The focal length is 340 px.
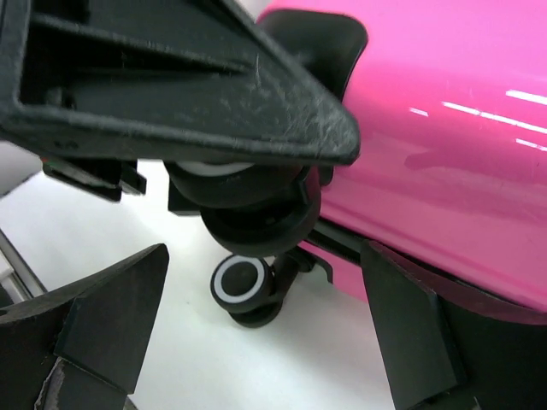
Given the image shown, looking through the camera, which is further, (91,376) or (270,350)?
(270,350)

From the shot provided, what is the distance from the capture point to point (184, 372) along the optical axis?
297 mm

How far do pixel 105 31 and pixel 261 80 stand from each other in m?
0.042

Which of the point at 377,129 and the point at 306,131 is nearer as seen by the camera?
the point at 306,131

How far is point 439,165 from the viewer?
0.463 ft

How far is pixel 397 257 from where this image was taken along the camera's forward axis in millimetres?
121

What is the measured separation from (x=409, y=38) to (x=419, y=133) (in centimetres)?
4.3

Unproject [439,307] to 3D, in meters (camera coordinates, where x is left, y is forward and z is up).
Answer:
(-0.040, 0.081, -0.024)

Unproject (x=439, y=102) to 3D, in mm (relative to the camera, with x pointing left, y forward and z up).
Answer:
(-65, 132, 41)

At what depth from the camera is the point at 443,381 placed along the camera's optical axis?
0.255 ft

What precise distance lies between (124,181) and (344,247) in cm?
13.5

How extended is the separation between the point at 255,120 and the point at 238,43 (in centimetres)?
2.4

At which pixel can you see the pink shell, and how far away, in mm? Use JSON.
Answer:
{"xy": [444, 128], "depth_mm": 133}

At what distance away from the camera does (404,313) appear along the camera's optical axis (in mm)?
101

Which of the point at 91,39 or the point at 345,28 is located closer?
the point at 91,39

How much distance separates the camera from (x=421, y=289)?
0.090 meters

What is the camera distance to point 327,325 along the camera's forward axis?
30.5 centimetres

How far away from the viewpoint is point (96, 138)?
0.264 ft
